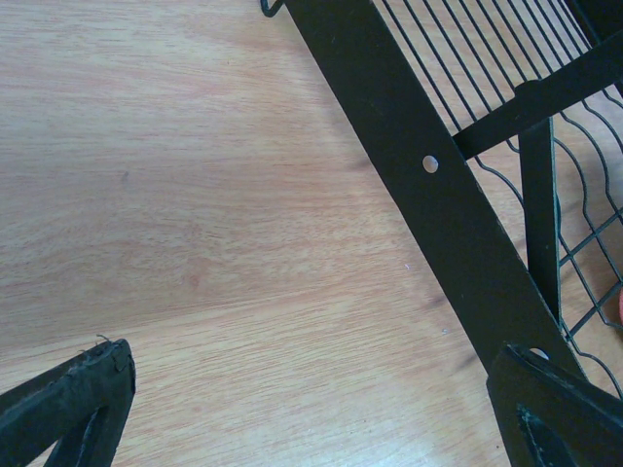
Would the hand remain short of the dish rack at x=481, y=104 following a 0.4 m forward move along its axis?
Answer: no
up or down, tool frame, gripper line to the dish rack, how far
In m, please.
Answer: 0.036 m up
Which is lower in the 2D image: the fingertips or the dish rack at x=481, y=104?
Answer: the fingertips
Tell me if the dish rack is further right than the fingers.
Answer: yes
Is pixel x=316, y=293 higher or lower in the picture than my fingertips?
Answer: higher
